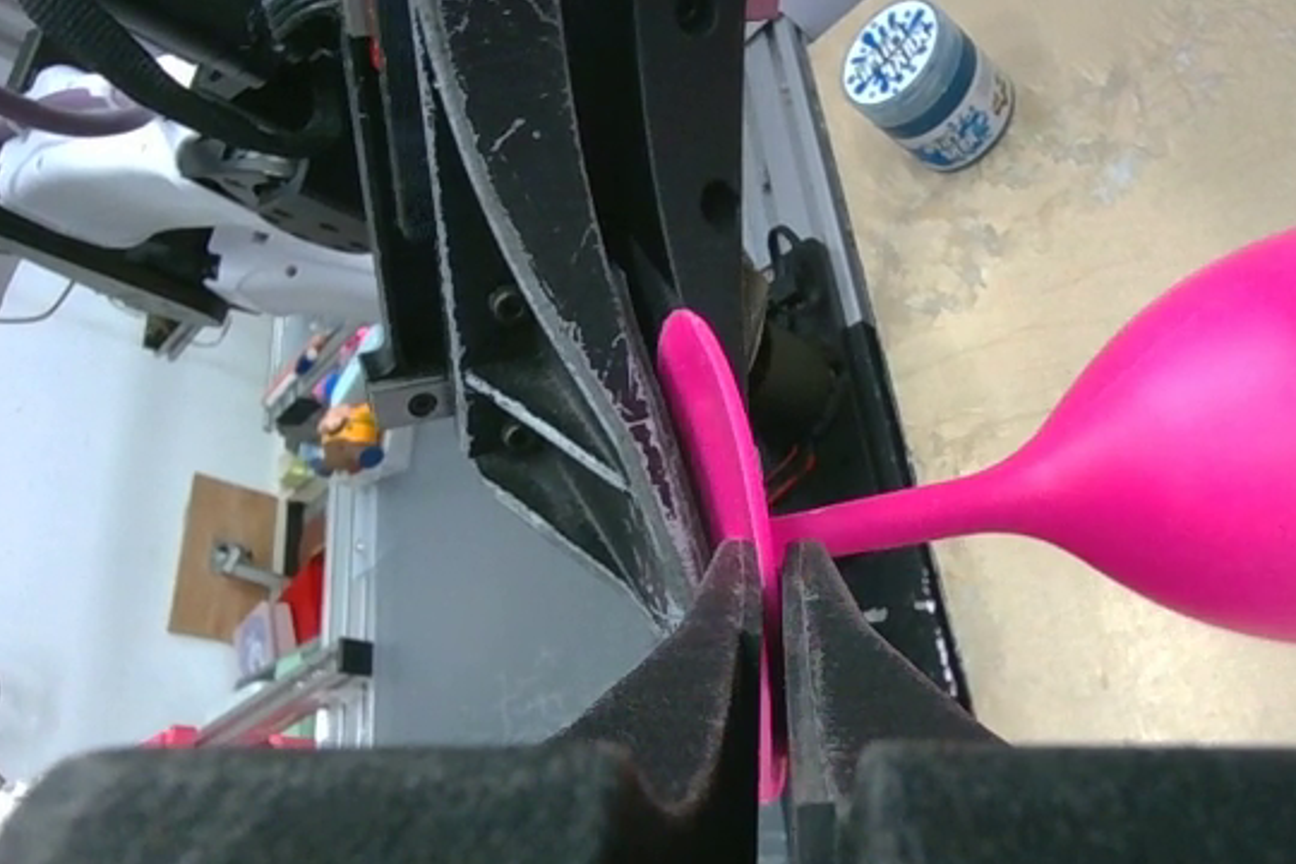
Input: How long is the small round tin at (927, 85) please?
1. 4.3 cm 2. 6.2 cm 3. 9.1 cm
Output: 3
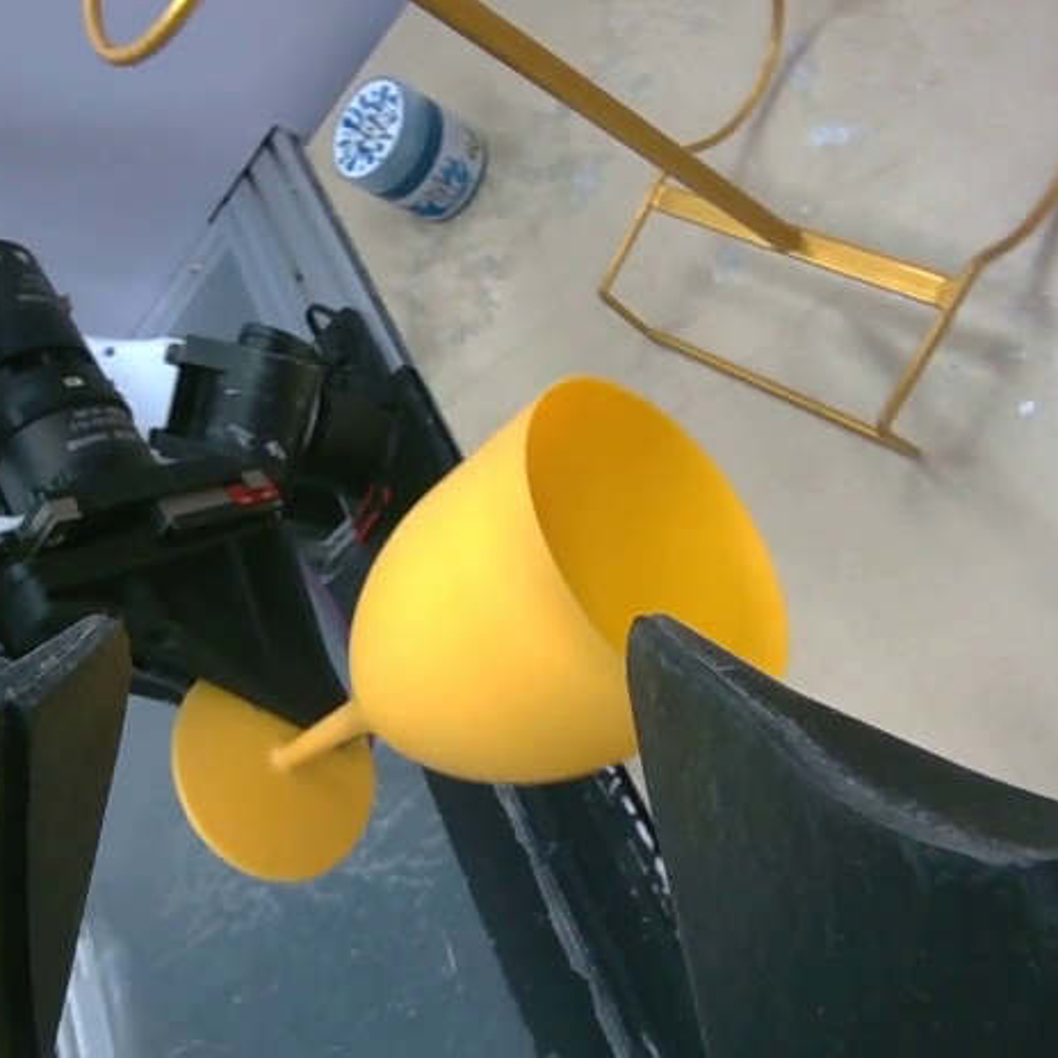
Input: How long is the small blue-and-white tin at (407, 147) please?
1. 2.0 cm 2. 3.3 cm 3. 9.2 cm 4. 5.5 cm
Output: 3
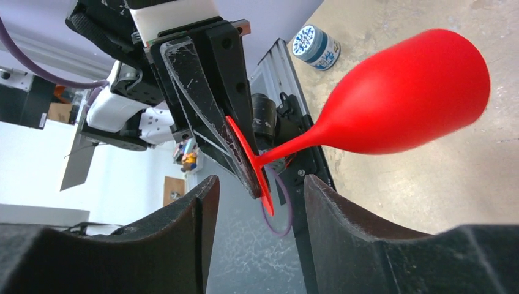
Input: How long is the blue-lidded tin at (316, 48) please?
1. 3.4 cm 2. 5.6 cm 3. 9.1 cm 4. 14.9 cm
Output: 3
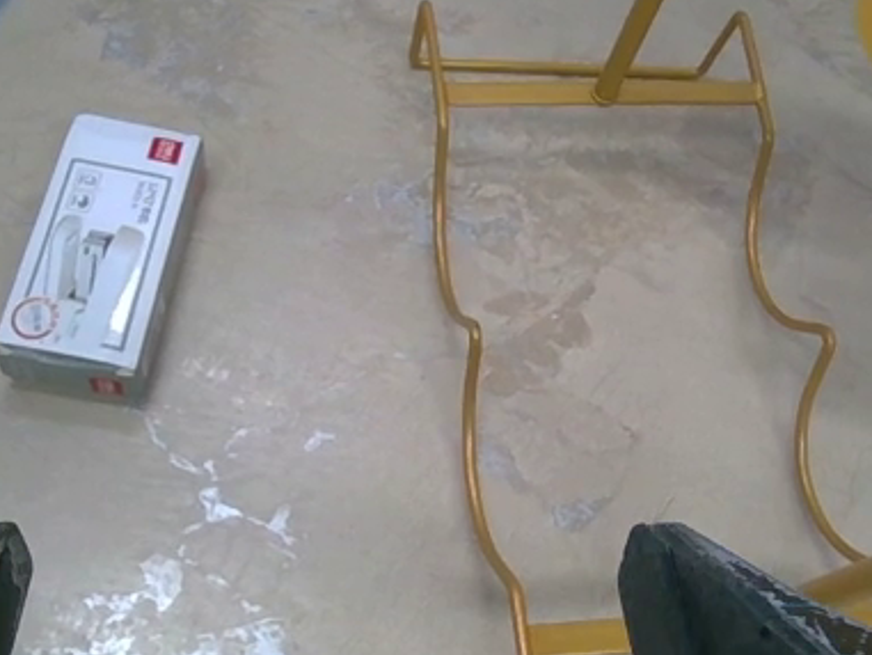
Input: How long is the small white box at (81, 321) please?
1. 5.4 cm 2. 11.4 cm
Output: 2
